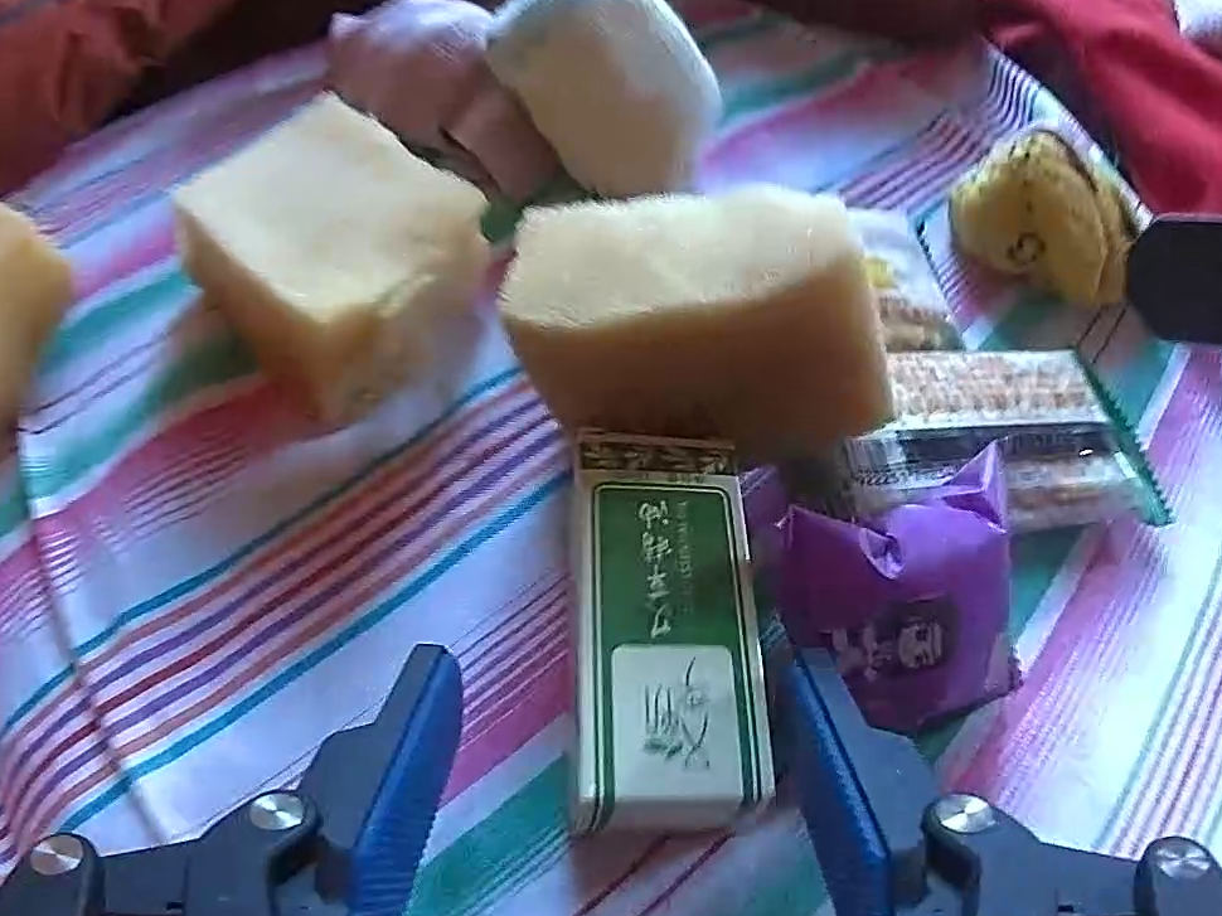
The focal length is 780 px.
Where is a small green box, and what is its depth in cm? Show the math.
Location: (673, 693)
Opposite edges: (577, 631), (757, 632)
Size in pixels = √((757 - 577)² + (632 - 631)²) = 180 px
Real size ≈ 3.0 cm
Distance = focal length × real size / size in pixels = 780 × 3.0 / 180 = 13.0 cm
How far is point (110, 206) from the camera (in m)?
0.219
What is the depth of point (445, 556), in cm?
16.1
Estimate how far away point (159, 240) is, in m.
0.209
